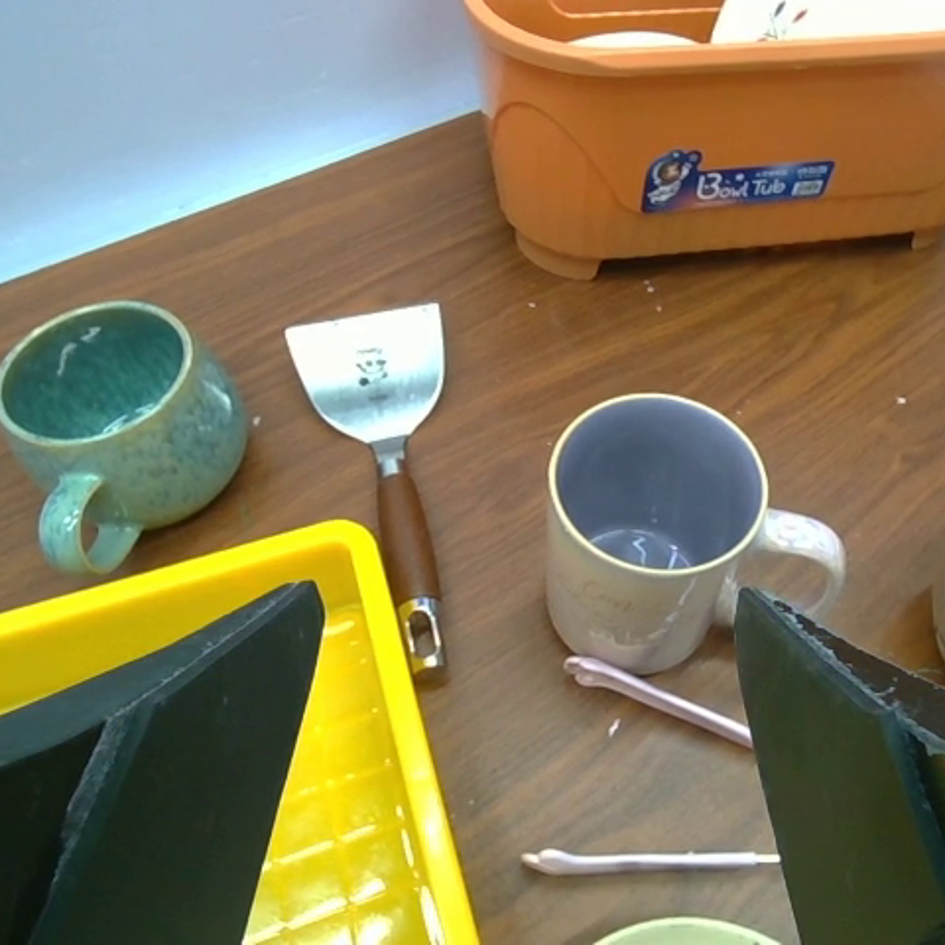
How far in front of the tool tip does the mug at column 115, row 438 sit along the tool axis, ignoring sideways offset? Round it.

16 centimetres

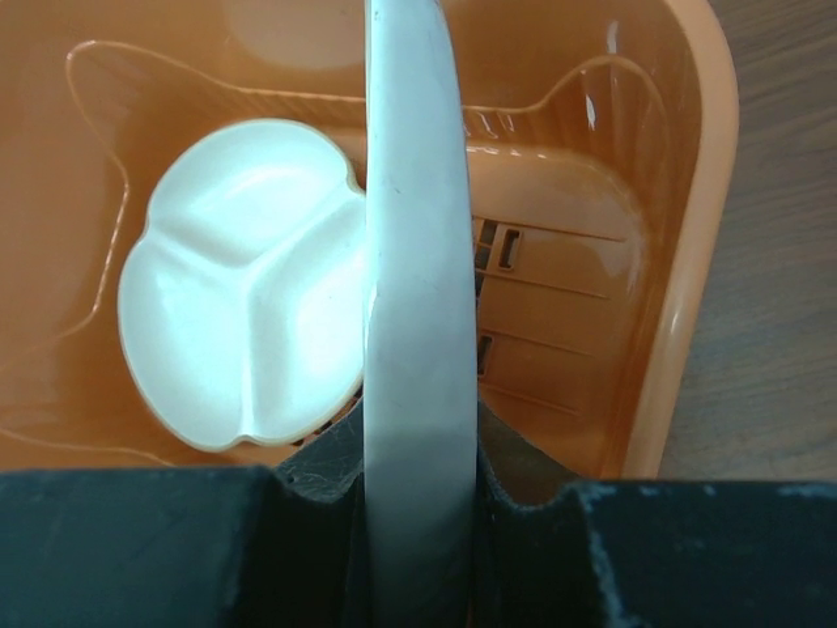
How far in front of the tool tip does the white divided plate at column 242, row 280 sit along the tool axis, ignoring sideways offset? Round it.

15 centimetres

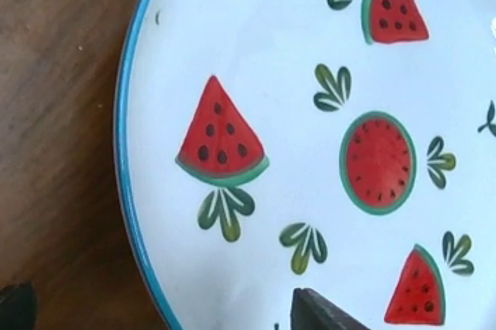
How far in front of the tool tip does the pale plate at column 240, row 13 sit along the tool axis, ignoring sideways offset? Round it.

9 centimetres

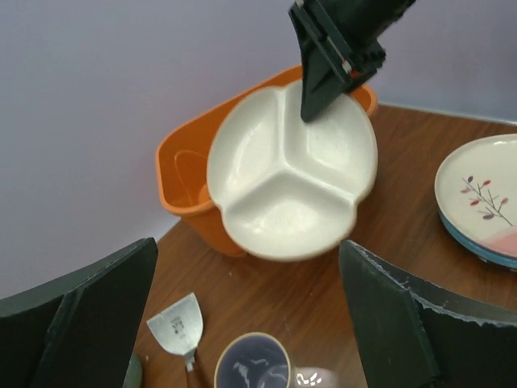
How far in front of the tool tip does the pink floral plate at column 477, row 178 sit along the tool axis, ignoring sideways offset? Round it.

24 centimetres

